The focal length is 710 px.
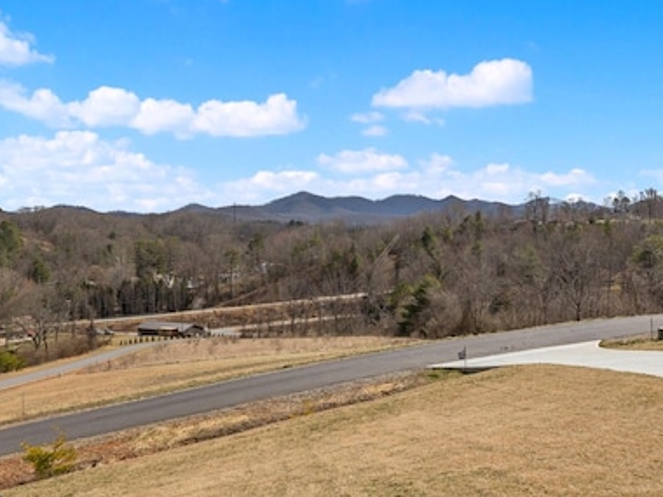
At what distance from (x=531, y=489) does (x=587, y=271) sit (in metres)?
44.7

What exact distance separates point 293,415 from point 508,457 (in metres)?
7.46

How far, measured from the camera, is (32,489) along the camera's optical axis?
1063cm

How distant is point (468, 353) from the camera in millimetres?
21873

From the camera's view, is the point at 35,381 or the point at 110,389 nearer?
the point at 110,389

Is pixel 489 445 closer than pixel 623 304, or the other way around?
pixel 489 445

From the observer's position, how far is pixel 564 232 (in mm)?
66148

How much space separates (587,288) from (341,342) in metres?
17.5

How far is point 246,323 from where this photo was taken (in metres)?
71.1

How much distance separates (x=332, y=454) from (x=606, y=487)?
11.8ft

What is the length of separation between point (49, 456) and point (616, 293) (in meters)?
37.6

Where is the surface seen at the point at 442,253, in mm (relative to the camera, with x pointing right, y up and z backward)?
(10972, -550, -69030)

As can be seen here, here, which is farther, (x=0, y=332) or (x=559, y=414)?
(x=0, y=332)

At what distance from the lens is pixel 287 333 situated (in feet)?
198

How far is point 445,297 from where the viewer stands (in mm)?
43983

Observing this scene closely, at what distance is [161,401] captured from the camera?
18964 mm

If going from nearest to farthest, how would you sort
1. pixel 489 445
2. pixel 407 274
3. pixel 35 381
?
pixel 489 445 → pixel 35 381 → pixel 407 274

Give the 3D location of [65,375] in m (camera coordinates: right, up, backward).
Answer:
(-13.30, -6.43, -36.39)

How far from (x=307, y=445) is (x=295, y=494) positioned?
9.91ft

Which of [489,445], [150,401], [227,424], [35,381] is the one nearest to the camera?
[489,445]

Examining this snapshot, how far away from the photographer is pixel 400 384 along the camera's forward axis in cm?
1678

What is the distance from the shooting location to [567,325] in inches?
1097

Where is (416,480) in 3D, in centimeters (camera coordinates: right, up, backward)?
(84, -230, -690)
